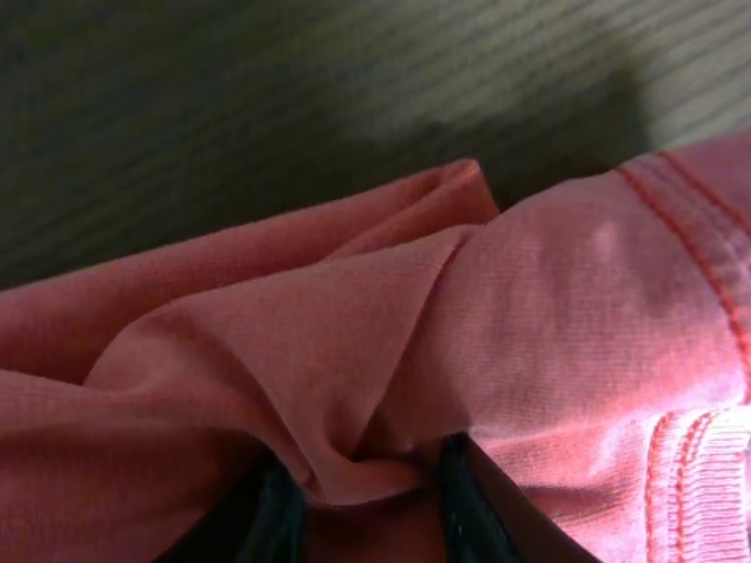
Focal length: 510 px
**Question:** Should you shift left or right to be lined up with the red cloth at (615, 321)?
**Answer:** right

**Question:** vertical offset of the red cloth at (615, 321) from the tool axis in the gripper's frame? Roughly is fine.
**Answer:** up 4 centimeters

